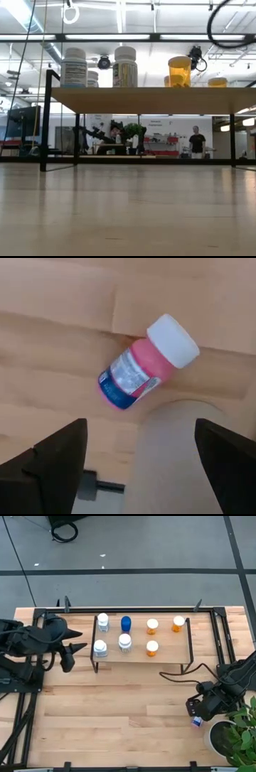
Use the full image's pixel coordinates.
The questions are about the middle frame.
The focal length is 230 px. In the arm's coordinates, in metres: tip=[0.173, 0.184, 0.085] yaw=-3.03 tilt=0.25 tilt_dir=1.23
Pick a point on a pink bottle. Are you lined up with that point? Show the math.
Pink bottle: pixel (145, 364)
Going straight down, the gripper lands at: (146, 364)
Gap right in the picture ≈ -0.001 m
Gap up in the picture ≈ 0.000 m
Picture right, in the arm's axes = (cos(yaw), sin(yaw)) = (cos(-3.03), sin(-3.03)) = (-0.994, -0.111)
Picture up, in the arm's axes = (-sin(yaw), cos(yaw)) = (0.111, -0.994)
Move = gap right × picture right + gap up × picture up = -0.001 × (-0.994, -0.111) + 0.000 × (0.111, -0.994) = (0.001, 0.000) m
New position = tip + move = (0.173, 0.184) + (0.001, 0.000) = (0.174, 0.184) m
Distance to move = √(0.001² + 0.000²) = 0.001 m
Lined up (within 0.02 m)? 0.001 < 0.02, so yes
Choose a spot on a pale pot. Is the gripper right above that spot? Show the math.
Pale pot: pixel (173, 450)
Going straight down, the gripper lands at: (146, 364)
Gap right in the picture ≈ 0.023 m
Gap up in the picture ≈ -0.052 m
Picture right, in the arm's axes = (cos(yaw), sin(yaw)) = (cos(-3.03), sin(-3.03)) = (-0.994, -0.111)
Picture up, in the arm's axes = (-sin(yaw), cos(yaw)) = (0.111, -0.994)
Move = gap right × picture right + gap up × picture up = 0.023 × (-0.994, -0.111) + (-0.052) × (0.111, -0.994) = (-0.029, 0.049) m
New position = tip + move = (0.173, 0.184) + (-0.029, 0.049) = (0.144, 0.233) m
Distance to move = √((-0.029)² + 0.049²) = 0.057 m
Lined up (within 0.02 m)? 0.057 ≥ 0.02, so no
